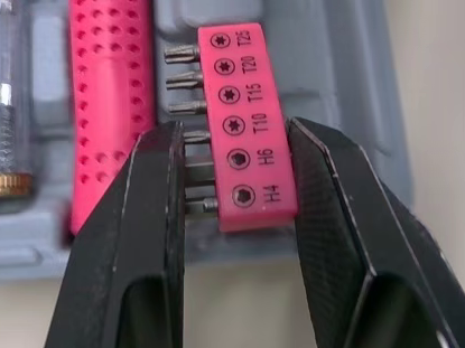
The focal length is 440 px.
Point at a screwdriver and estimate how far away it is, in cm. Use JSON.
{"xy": [111, 33], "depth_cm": 10.6}
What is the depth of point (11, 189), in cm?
10.3
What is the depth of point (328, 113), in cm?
11.8
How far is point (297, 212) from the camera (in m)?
0.085
